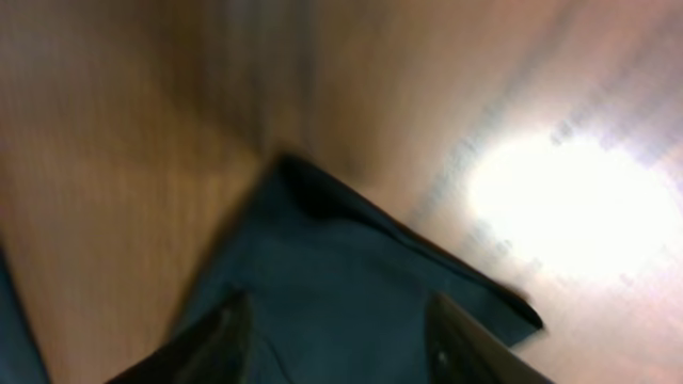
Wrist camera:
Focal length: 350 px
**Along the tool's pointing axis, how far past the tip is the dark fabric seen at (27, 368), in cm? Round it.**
8

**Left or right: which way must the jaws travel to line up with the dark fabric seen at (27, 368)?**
left

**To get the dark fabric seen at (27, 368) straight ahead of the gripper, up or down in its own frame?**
down

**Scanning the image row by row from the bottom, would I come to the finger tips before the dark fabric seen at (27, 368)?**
no

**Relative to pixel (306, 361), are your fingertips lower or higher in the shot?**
higher

